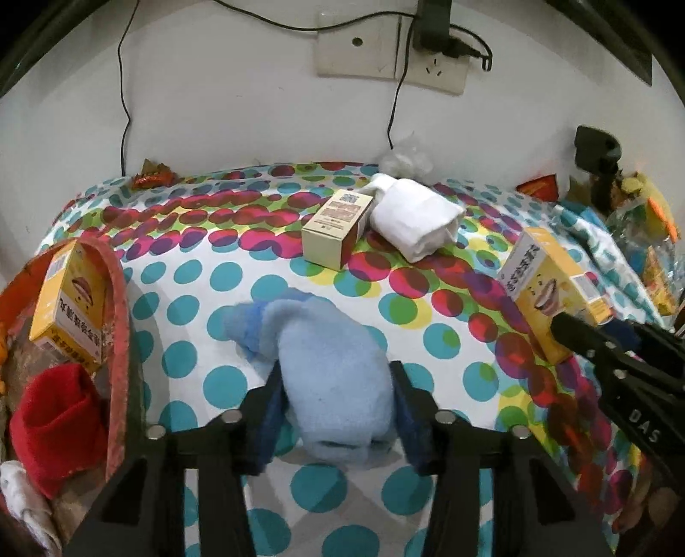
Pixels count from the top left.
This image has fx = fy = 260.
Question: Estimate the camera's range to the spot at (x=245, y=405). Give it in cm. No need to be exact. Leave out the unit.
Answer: 8

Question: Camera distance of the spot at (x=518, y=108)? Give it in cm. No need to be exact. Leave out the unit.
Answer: 21

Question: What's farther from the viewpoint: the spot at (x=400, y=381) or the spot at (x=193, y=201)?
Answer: spot at (x=193, y=201)

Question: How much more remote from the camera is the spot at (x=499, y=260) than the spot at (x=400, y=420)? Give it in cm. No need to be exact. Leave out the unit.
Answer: 11

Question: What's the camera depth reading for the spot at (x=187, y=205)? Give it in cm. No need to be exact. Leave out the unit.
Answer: 23

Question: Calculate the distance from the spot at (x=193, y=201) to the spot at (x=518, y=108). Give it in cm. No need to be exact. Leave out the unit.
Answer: 41

